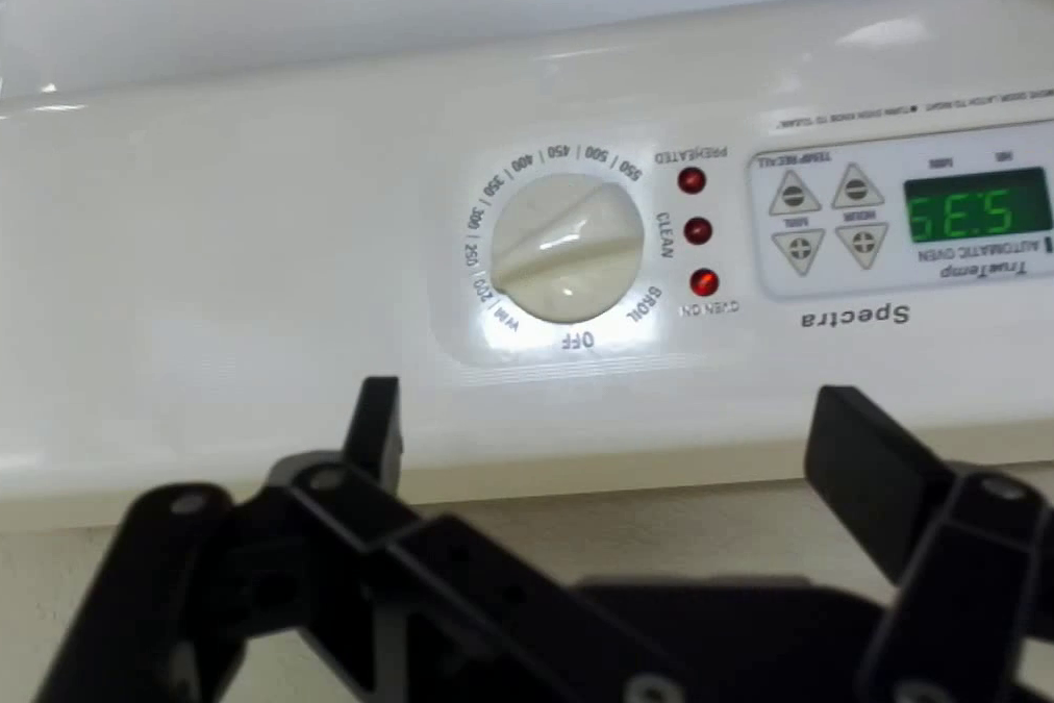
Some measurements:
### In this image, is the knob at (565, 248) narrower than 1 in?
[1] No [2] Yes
1

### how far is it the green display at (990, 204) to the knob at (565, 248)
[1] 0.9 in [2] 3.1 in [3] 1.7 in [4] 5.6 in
4

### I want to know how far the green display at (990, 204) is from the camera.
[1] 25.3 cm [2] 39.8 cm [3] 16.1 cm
1

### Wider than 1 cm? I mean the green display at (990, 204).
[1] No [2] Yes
2

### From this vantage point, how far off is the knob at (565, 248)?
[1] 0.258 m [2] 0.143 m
1

